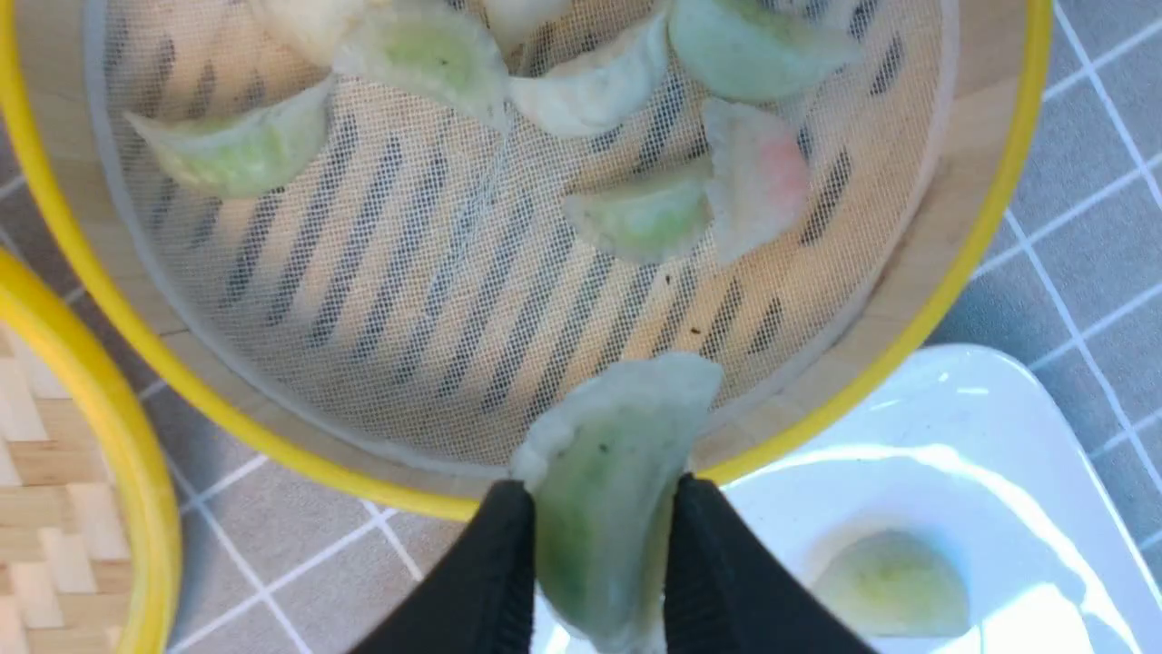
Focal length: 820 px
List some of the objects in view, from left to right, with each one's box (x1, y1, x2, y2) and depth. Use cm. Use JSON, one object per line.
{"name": "yellow woven bamboo basket", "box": [0, 0, 1051, 519], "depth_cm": 24.4}
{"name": "yellow woven bamboo basket", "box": [0, 250, 182, 654], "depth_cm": 25.8}
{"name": "white plastic tray", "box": [726, 346, 1162, 654], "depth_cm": 27.8}

